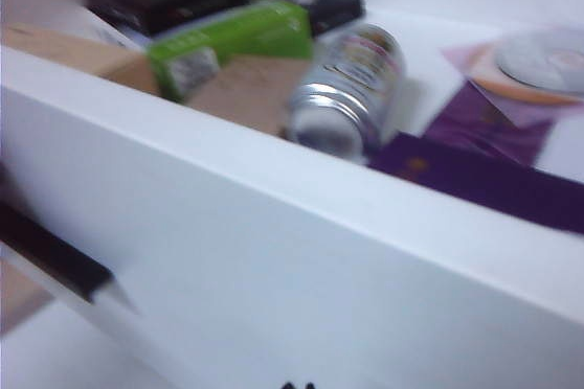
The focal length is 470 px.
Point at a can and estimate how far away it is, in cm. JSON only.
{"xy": [340, 101], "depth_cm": 28.6}
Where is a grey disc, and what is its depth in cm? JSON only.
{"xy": [566, 60], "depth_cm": 41.3}
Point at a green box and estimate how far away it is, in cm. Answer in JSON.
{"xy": [268, 27], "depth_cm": 41.4}
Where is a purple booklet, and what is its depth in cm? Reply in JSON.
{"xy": [536, 196], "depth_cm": 25.2}
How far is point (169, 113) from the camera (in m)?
0.128
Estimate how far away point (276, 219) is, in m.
0.105
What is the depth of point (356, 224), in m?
0.092
